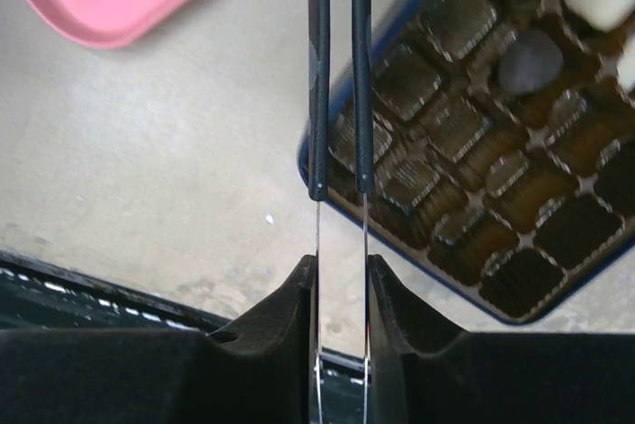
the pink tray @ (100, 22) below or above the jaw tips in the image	Above.
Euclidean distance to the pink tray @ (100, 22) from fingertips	0.191 metres.
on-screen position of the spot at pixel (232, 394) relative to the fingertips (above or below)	Below.
